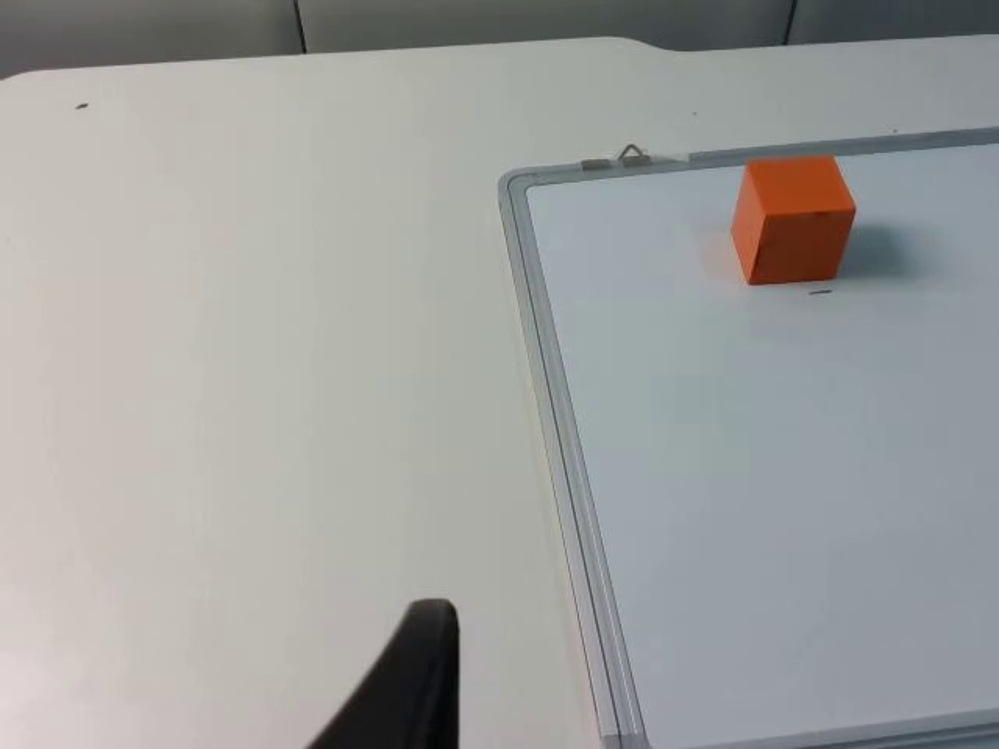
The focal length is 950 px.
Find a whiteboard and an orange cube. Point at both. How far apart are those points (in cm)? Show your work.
Whiteboard: at (789, 443), depth ~ 47.3 cm
Orange cube: at (796, 209), depth ~ 50.8 cm
Gap in the image plane ~ 12.3 cm
Depth gap = 50.8 - 47.3 = 3.5 cm
Straight-line distance = sqrt(gap in the image plane**2 + depth gap**2) = sqrt(12.3**2 + 3.5**2) = 12.8 cm
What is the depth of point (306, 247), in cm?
58.6
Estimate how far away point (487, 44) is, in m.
0.748
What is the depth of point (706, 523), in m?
0.444
